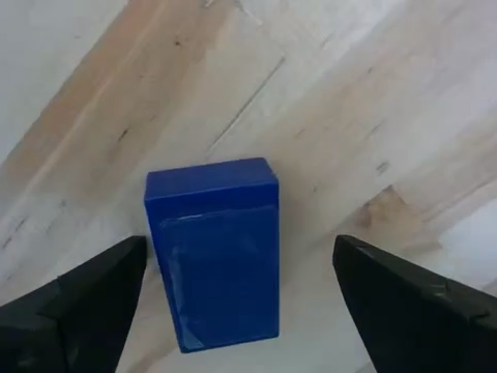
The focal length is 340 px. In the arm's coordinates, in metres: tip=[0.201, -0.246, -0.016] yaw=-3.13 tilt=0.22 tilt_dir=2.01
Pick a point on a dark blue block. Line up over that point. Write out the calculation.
Dark blue block: pixel (211, 202)
Where the gripper would land: (240, 248)
Gap right in the picture ≈ -0.010 m
Gap up in the picture ≈ 0.025 m
Picture right, in the arm's axes = (cos(yaw), sin(yaw)) = (cos(-3.13), sin(-3.13)) = (-1.000, -0.012)
Picture up, in the arm's axes = (-sin(yaw), cos(yaw)) = (0.012, -1.000)
Move = gap right * picture right + gap up * picture up = -0.010 * (-1.000, -0.012) + 0.025 * (0.012, -1.000) = (0.010, -0.025) m
New position = tip + move = (0.201, -0.246) + (0.010, -0.025) = (0.211, -0.271) m
Distance to move = sqrt(0.010^2 + (-0.025)^2) = 0.027 m
Lined up to begin with (within 0.02 m)? 0.027 >= 0.02, so no
